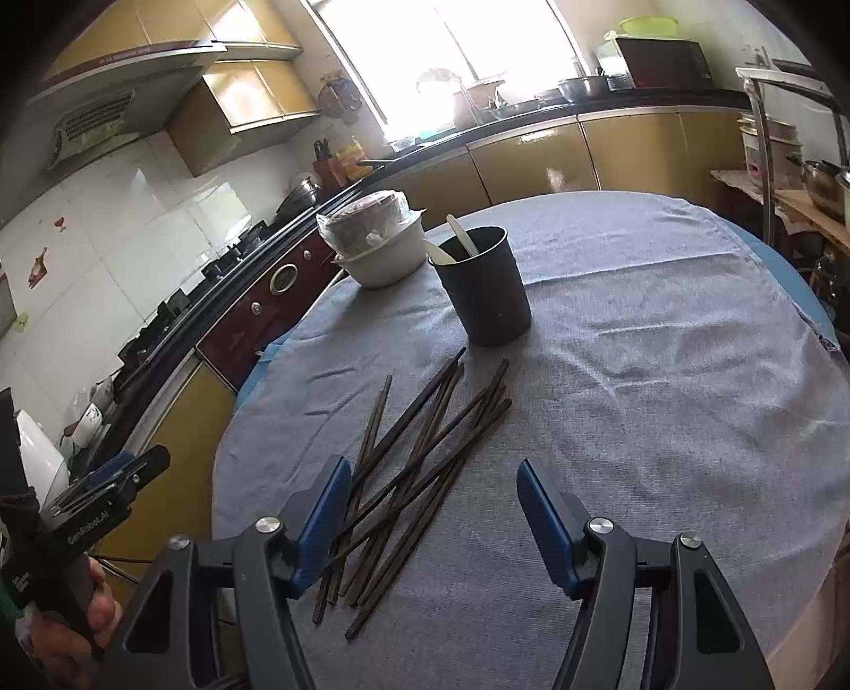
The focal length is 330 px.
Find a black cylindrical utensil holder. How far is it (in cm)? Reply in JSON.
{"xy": [485, 288], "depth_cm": 28.6}
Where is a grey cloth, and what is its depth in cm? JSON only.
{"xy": [674, 391], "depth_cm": 20.0}
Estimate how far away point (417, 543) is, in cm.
21.5
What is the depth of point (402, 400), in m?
0.334
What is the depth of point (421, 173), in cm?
104.9
